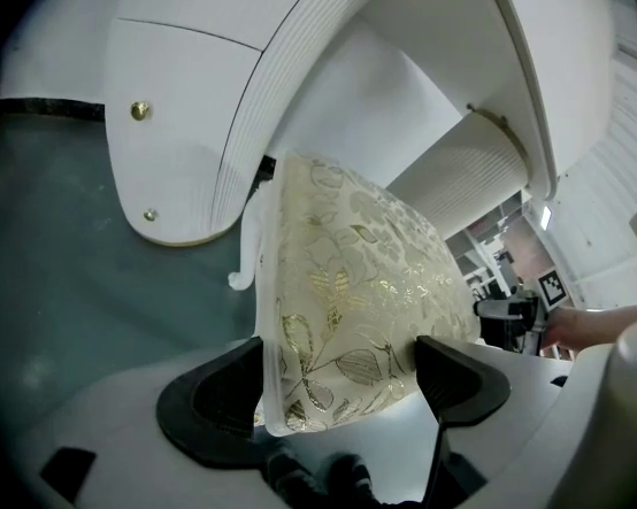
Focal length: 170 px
The point at <429, 393> has a depth from the camera of 7.6 cm.
A straight line from the point at <429, 393> to the point at <439, 342> would be 3.3 cm long.
The point at <231, 365> has a depth from the camera of 6.9 cm.
The distance from the camera to the point at <439, 342> is 8.4 cm.
From the viewpoint of this photo, the point at <229, 368> is 6.7 cm away.
